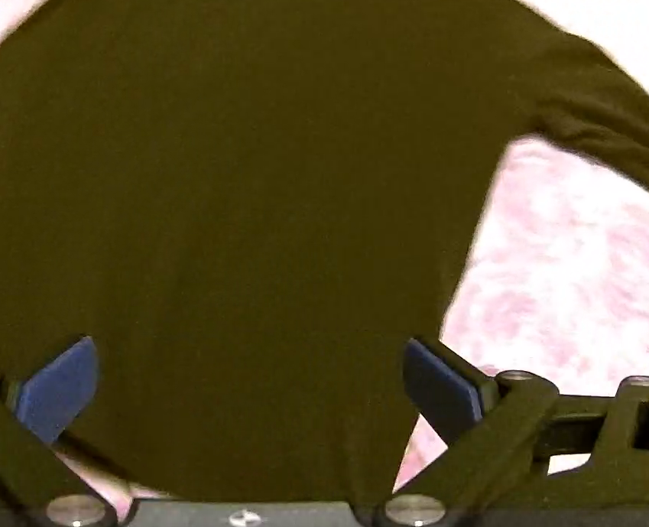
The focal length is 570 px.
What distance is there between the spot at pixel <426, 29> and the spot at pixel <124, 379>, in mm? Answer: Roughly 418 millimetres in a straight line.
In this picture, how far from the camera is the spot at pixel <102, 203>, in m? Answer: Close to 0.400 metres.
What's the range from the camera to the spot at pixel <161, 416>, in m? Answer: I'd say 0.336 metres.
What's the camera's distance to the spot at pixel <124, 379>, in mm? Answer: It's about 344 millimetres away.
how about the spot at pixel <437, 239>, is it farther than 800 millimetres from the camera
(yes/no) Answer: no
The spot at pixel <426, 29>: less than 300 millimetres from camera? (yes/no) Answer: no
